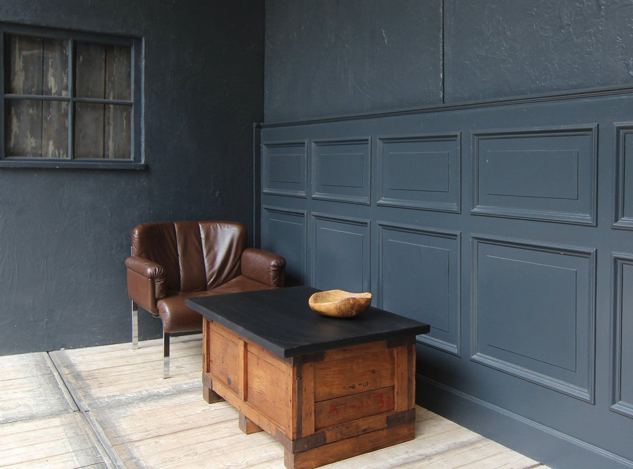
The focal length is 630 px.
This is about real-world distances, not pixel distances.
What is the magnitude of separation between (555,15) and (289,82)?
235cm

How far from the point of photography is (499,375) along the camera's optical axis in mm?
2871

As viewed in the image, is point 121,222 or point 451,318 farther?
point 121,222

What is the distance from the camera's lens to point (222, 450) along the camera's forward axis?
2.77 meters

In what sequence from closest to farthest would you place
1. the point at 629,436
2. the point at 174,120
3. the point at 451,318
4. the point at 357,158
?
the point at 629,436 → the point at 451,318 → the point at 357,158 → the point at 174,120

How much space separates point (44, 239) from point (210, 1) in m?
2.08

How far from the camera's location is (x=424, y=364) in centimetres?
332

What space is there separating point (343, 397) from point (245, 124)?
278 centimetres

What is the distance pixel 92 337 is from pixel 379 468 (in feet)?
8.32

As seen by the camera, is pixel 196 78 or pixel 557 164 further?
pixel 196 78

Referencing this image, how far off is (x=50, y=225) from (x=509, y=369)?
3.05 metres

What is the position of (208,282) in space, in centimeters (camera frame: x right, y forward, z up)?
(-74, 435, -33)

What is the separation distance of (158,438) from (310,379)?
850 millimetres

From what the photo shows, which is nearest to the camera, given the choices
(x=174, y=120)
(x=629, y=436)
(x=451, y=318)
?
(x=629, y=436)

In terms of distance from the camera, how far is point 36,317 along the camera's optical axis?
4.20 metres

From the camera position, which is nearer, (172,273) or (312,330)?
(312,330)

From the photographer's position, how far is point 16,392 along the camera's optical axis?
11.3 feet

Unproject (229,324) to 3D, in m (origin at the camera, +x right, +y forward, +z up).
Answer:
(-0.39, 2.87, -0.41)

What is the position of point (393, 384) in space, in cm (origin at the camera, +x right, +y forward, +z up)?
(34, 279, -66)

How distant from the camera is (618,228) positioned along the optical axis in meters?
2.35

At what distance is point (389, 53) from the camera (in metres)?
3.59

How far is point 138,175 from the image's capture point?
448 centimetres

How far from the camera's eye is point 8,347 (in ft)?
13.5
